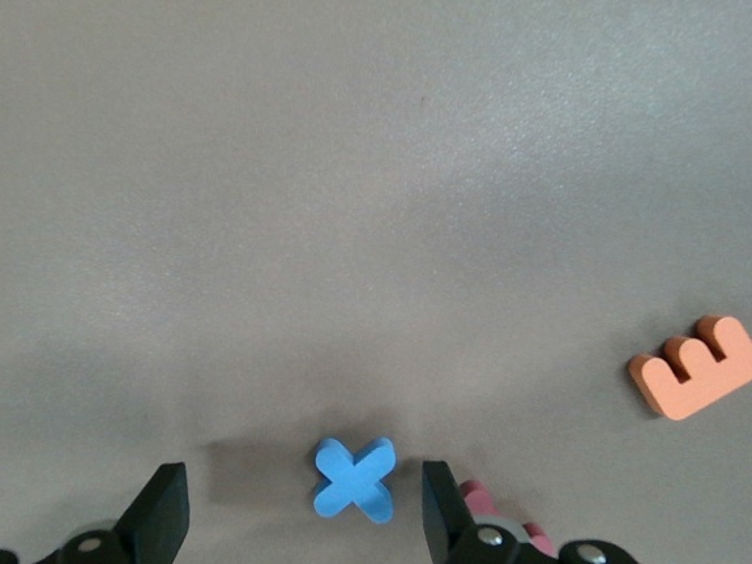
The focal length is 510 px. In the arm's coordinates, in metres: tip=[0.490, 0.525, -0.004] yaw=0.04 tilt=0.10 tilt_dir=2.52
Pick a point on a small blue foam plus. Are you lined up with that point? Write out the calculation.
Small blue foam plus: pixel (355, 478)
Where the gripper would land: (303, 479)
Gap right in the picture ≈ 0.017 m
Gap up in the picture ≈ 0.004 m
Picture right, in the arm's axes = (cos(yaw), sin(yaw)) = (cos(0.04), sin(0.04)) = (0.999, 0.040)
Picture up, in the arm's axes = (-sin(yaw), cos(yaw)) = (-0.040, 0.999)
Move = gap right · picture right + gap up · picture up = 0.017 · (0.999, 0.040) + 0.004 · (-0.040, 0.999) = (0.017, 0.005) m
New position = tip + move = (0.490, 0.525) + (0.017, 0.005) = (0.507, 0.530) m
Length of the move = √(0.017² + 0.005²) = 0.018 m
Lined up (within 0.02 m)? 0.018 < 0.02, so yes
